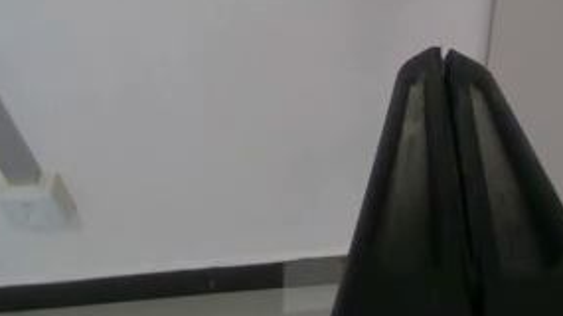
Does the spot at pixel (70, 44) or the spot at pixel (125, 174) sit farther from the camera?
the spot at pixel (125, 174)
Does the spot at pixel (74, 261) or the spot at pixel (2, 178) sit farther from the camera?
the spot at pixel (74, 261)
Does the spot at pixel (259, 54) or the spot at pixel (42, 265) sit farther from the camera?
the spot at pixel (42, 265)
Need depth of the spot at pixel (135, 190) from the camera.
approx. 33.9 inches
